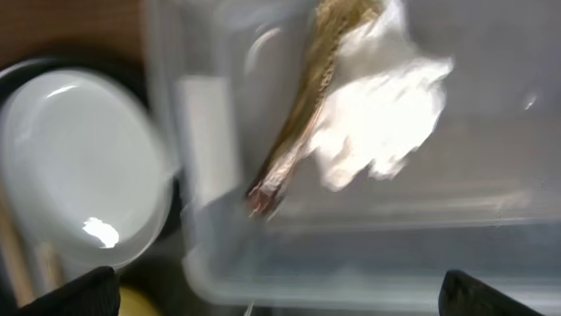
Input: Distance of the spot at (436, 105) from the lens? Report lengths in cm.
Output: approx. 20.8cm
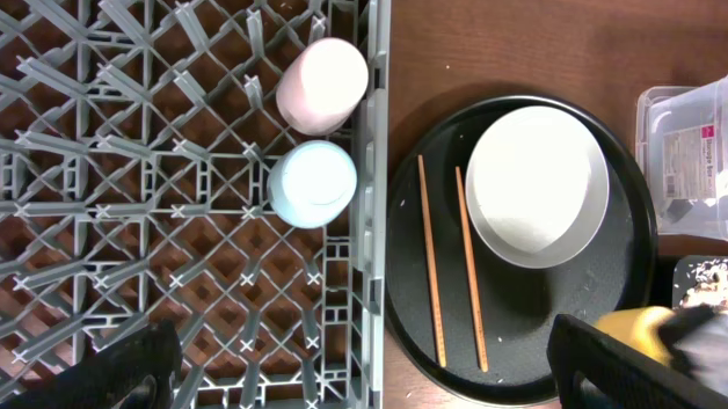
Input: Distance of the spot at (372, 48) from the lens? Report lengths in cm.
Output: approx. 32.5cm
